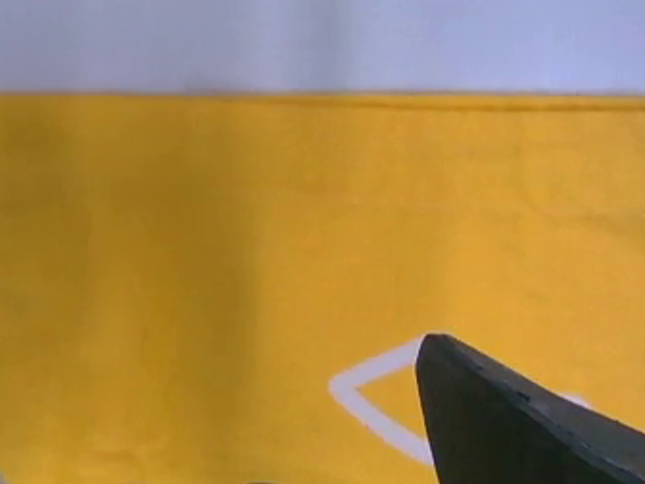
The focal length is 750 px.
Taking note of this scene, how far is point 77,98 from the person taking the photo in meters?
0.350

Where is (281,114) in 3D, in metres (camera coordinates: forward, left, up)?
(0.344, 0.019, 0.058)

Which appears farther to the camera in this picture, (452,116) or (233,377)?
(233,377)

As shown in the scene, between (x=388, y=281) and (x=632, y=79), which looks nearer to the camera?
(x=632, y=79)

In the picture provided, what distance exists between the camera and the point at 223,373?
37.7cm

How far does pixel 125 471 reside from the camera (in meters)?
0.396

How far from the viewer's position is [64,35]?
1.130 feet

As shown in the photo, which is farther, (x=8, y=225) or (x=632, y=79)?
(x=8, y=225)

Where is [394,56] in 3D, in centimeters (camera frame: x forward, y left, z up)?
(33.4, -3.0, 8.1)

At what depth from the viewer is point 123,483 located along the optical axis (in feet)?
1.306

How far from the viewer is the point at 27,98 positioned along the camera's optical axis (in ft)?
1.157

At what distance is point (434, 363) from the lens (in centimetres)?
14.3

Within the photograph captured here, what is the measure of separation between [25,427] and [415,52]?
0.281 metres

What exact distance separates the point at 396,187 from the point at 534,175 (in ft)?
0.192

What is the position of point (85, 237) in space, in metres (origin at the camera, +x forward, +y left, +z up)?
(0.366, 0.119, 0.002)

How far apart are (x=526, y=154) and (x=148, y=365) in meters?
0.207

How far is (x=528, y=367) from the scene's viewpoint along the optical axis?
362mm

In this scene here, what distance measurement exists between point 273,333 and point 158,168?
9.8 cm

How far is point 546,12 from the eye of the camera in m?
0.325

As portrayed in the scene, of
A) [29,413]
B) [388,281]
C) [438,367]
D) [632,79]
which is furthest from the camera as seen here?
[29,413]

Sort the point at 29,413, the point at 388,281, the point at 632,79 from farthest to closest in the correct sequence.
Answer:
1. the point at 29,413
2. the point at 388,281
3. the point at 632,79

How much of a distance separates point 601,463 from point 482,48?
0.875 ft

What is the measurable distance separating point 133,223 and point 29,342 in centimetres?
9.1
